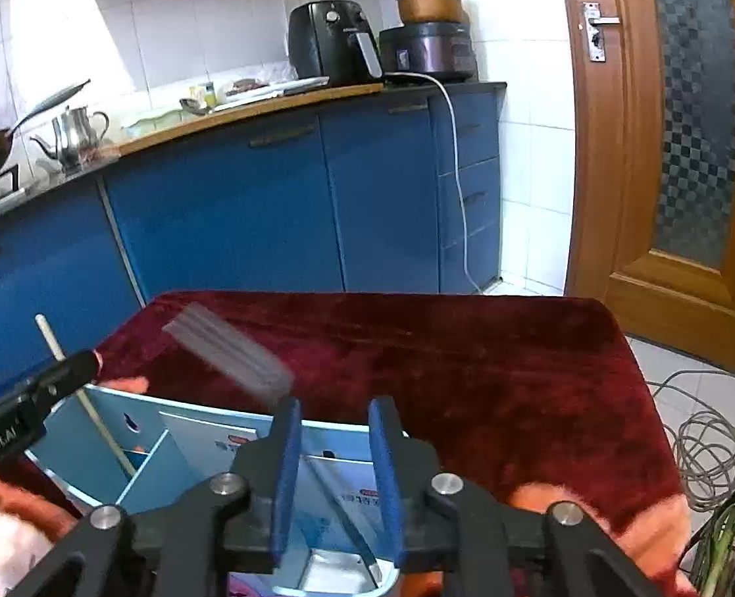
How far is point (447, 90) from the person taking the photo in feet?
3.390

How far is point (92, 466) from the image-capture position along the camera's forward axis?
188 mm

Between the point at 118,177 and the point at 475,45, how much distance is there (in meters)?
1.231

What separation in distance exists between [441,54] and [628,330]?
42.51 inches

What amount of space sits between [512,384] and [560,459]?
7.9 centimetres

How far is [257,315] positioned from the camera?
16.91 inches

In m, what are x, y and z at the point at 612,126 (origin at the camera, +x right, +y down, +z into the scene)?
(0.711, -0.490, 0.927)

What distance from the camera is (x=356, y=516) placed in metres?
0.179

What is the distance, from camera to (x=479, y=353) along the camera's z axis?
1.109 ft

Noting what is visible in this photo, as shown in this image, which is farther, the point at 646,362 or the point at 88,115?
the point at 646,362

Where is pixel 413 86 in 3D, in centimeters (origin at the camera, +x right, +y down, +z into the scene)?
(12.8, -54.6, 93.9)

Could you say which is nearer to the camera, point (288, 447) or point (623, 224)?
point (288, 447)

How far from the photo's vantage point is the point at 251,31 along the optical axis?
3.484 feet

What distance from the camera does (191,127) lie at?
0.586 metres

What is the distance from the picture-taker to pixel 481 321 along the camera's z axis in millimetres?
379

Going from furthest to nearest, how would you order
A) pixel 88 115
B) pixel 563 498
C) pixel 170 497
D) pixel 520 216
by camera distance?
pixel 520 216, pixel 88 115, pixel 563 498, pixel 170 497

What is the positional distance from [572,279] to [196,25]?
1.467 metres

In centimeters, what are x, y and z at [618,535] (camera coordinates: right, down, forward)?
(15.2, 13.7, 17.4)

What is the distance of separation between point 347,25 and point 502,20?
1.823 ft

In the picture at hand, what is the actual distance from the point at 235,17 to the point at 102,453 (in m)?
1.305

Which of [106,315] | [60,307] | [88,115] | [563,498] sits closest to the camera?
[563,498]

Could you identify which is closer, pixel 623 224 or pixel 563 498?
pixel 563 498

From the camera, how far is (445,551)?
0.213ft
